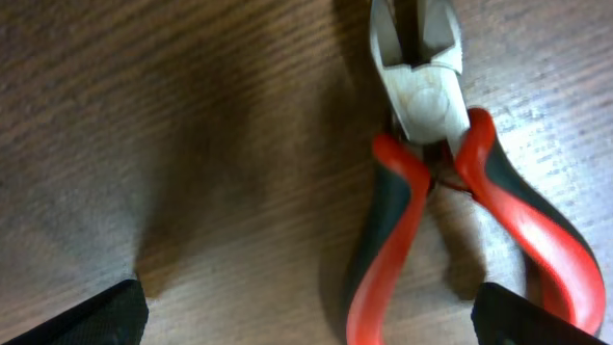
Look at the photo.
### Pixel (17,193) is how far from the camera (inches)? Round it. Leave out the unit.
3

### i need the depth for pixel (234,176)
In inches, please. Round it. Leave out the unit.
3

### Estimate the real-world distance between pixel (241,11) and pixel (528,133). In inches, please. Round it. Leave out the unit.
3

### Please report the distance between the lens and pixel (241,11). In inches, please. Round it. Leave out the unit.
3

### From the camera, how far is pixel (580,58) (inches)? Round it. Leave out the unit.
3

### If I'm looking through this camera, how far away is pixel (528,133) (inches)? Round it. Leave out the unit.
3

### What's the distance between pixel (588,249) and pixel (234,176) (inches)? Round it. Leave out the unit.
3

